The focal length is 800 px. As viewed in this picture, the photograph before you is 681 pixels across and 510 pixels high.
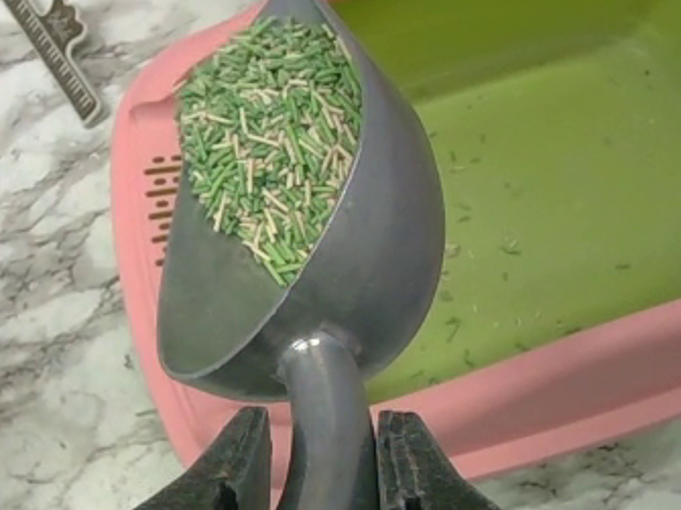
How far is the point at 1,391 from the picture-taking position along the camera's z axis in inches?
19.42

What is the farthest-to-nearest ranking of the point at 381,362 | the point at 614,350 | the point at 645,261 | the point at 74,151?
the point at 74,151
the point at 645,261
the point at 614,350
the point at 381,362

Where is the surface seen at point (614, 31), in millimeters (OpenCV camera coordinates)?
(173, -140, 511)

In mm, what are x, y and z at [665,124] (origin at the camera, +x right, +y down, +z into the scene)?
(199, -79, 491)

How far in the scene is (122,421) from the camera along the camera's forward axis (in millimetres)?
474

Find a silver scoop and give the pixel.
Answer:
(370, 242)

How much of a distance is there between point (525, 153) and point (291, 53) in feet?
0.993

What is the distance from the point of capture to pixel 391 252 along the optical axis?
0.498ft

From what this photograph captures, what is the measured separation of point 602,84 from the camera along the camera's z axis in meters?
0.509

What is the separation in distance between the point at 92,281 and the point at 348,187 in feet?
1.312

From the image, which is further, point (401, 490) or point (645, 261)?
point (645, 261)

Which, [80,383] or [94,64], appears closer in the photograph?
[80,383]

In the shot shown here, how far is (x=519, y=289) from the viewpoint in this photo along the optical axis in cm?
46.6

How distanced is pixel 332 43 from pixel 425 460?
0.136m

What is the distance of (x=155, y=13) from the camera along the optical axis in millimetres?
587

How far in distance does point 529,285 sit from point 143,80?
0.245 metres

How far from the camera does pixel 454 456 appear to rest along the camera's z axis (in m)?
0.356

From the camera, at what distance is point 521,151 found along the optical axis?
0.500 metres
